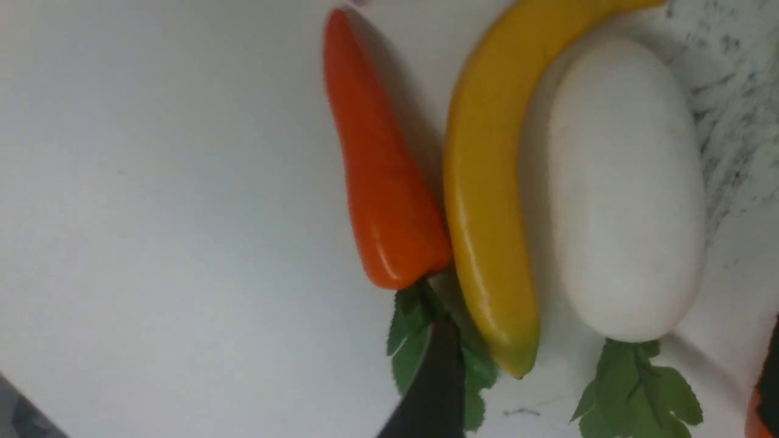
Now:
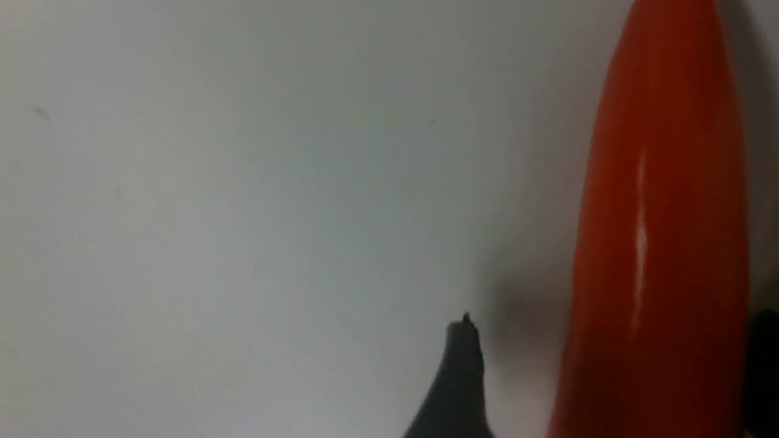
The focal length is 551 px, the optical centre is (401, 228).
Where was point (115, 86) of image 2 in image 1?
[139, 142]
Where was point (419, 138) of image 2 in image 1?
[262, 110]
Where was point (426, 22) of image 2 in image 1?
[248, 65]
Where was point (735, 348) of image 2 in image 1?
[376, 122]
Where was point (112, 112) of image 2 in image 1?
[140, 153]
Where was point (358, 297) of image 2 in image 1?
[262, 188]
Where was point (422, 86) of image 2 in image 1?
[256, 89]
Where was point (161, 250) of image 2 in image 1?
[176, 205]
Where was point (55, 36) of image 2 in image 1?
[109, 132]
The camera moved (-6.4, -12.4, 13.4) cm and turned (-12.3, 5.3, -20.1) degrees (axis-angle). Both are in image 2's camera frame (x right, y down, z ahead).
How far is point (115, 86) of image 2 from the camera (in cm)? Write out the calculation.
In image 1: (139, 142)
Lens distortion: small
Corrected for the turn = (139, 142) rotated by (12.3, -5.3, 20.1) degrees = (125, -100)
Shift in y = -100 - 86 = -186 px
Pixels from centre = -100 - 228 = -328 px
Depth = (focal length * move down - pixels from centre * move ahead) / shift = (551 * (-12.4) - (-328) * 13.4) / (-186) = (-6832.4 - (-4395.2)) / (-186) = -2437.2 / (-186) = 13.1 cm
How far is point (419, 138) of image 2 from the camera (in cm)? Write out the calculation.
In image 1: (262, 110)
Lens distortion: small
Corrected for the turn = (262, 110) rotated by (12.3, -5.3, 20.1) degrees = (270, -81)
Shift in y = -81 - 138 = -219 px
Pixels from centre = -81 - 228 = -309 px
Depth = (focal length * move down - pixels from centre * move ahead) / shift = (551 * (-12.4) - (-309) * 13.4) / (-219) = (-6832.4 - (-4140.6)) / (-219) = -2691.8 / (-219) = 12.3 cm
